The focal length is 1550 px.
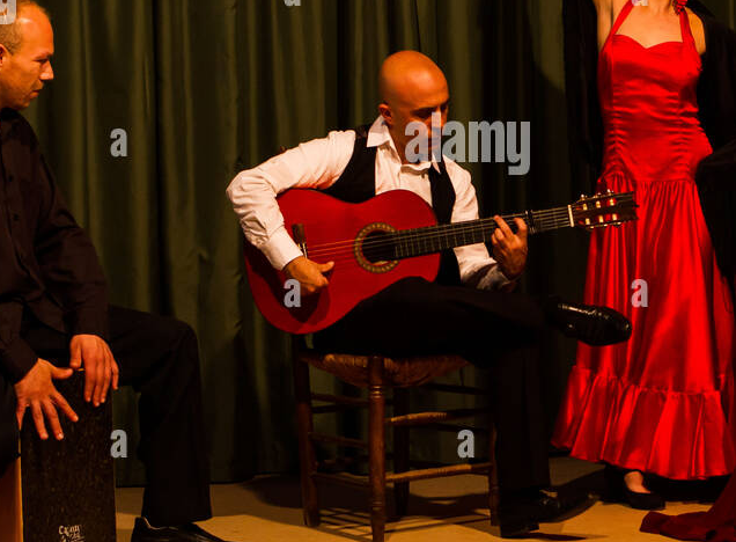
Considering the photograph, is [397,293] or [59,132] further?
[59,132]

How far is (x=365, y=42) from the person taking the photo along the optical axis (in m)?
4.74

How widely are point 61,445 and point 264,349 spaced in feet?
4.49

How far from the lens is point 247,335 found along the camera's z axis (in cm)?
472

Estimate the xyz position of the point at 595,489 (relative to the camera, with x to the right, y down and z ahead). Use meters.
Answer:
(0.65, 0.63, 4.44)

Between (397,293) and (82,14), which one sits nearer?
(397,293)

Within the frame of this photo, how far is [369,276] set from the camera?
3860 mm

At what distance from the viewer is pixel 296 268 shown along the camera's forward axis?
12.5 ft

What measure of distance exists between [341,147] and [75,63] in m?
0.99

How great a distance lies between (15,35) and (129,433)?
1.57m

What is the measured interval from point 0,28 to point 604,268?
5.72 feet

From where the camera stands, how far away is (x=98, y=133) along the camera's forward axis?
460 centimetres

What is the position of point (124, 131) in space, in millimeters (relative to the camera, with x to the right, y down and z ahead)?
(-716, -412, 4604)

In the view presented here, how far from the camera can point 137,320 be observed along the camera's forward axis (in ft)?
11.9

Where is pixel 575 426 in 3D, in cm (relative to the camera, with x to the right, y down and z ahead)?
(57, 43, 426)

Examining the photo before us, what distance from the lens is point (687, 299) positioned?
412 centimetres

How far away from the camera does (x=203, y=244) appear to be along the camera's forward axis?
184 inches

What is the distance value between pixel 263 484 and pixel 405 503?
0.67 meters

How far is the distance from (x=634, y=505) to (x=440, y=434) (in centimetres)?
81

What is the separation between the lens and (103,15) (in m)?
4.56
